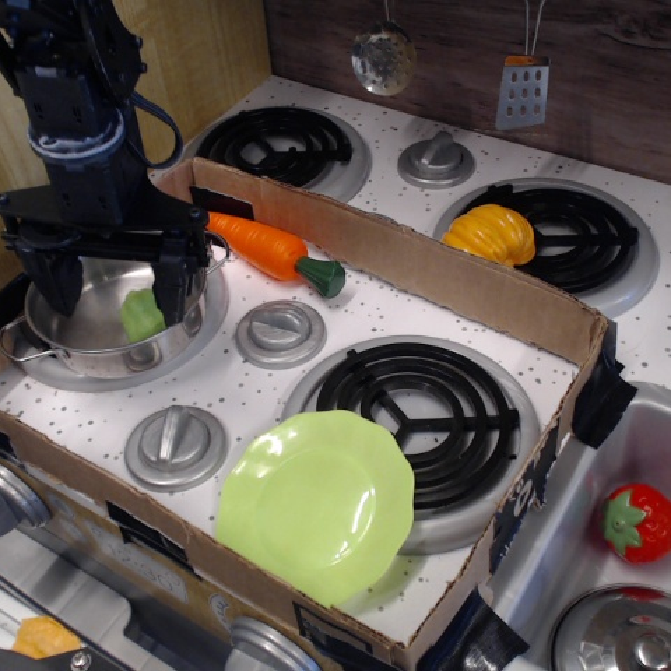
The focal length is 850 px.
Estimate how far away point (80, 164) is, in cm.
34.8
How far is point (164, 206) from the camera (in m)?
0.393
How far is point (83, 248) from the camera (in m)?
0.406
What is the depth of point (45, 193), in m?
0.398
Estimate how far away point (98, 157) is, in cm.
35.0
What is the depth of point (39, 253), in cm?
39.8
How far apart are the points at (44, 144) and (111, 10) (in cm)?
6.2
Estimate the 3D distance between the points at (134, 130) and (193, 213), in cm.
4.6
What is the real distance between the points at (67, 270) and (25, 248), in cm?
3.4
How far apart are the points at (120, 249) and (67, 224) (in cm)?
2.8
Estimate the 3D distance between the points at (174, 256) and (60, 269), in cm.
6.8
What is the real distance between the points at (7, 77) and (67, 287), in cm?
12.1
